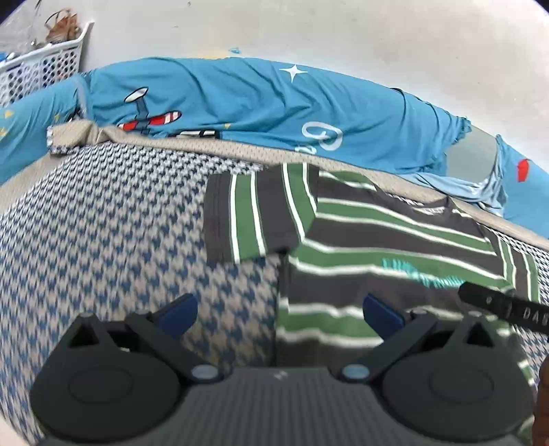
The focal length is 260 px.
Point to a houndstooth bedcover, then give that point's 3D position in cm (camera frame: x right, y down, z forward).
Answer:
[103,240], at (-22.2, 0.7, 26.5)

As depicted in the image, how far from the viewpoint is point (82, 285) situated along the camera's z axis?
213 millimetres

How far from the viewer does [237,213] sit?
0.33 metres

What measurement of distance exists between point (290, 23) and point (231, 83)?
188 millimetres

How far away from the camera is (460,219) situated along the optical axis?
373mm

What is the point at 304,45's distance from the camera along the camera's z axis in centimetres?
41.2

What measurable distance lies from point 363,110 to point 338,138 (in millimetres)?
71

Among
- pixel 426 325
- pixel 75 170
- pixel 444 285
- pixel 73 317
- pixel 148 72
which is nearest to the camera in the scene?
pixel 426 325

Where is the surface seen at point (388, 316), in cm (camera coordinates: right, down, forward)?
(5.0, 3.7, 10.5)

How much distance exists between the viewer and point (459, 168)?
0.40 metres

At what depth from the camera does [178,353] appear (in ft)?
0.21

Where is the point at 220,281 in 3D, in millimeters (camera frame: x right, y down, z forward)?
(-62, 47, 256)

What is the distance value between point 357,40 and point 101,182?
0.54 metres

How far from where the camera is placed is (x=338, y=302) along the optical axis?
0.807ft

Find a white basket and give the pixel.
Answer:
[41, 69]

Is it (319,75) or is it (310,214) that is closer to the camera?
(310,214)

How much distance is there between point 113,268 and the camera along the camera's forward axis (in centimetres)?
24.0

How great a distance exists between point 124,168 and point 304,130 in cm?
32.9

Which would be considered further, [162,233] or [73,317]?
[162,233]
